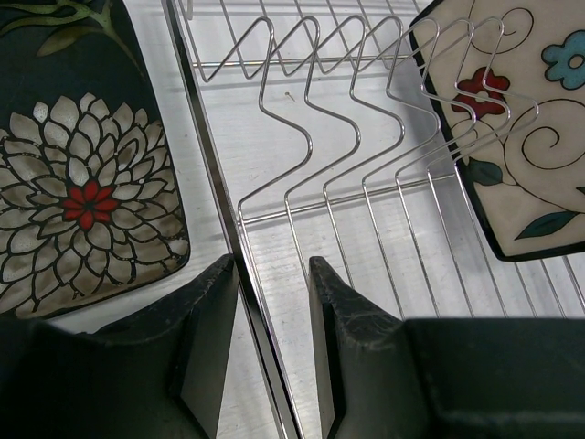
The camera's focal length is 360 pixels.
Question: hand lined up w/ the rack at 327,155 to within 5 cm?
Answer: no

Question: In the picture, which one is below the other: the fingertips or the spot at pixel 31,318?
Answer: the spot at pixel 31,318

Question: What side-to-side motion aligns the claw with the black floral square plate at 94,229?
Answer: left: 10.5 cm

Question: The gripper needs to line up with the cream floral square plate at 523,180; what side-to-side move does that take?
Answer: right: 17.5 cm

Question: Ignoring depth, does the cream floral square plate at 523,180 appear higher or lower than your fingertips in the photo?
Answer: higher

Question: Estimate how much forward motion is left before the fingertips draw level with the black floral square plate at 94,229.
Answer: 4.5 cm

